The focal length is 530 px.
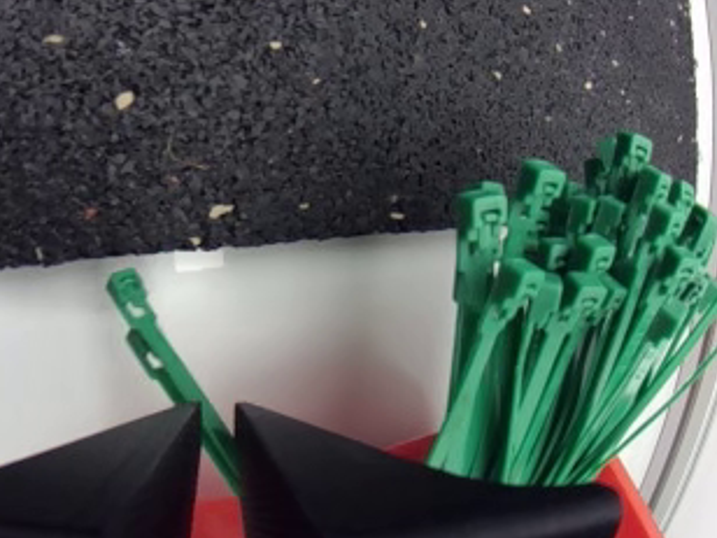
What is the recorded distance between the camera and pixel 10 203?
0.342 feet

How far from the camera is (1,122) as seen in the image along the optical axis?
0.099m

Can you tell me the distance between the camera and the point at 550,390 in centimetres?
11.4

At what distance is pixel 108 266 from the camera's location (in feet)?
0.430

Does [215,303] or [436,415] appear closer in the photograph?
[215,303]

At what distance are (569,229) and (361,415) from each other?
0.111m

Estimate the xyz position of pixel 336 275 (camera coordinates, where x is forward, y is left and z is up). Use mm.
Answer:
(171, 7, -2)

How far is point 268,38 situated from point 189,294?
0.075 m

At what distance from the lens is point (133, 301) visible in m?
0.125

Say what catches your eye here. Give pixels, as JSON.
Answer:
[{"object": "single green cable tie", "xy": [159, 357]}]

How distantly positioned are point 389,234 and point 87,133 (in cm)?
10.2

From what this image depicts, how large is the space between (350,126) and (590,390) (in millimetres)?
95

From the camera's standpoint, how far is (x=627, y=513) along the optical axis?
0.144 meters

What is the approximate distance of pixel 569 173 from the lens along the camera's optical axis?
0.683 feet

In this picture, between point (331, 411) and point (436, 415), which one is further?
point (436, 415)

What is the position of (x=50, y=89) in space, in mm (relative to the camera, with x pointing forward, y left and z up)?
(103, 70, 43)

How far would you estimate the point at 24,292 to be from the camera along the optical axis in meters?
0.119

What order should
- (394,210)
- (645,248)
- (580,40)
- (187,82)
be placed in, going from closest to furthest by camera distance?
(645,248) < (187,82) < (394,210) < (580,40)
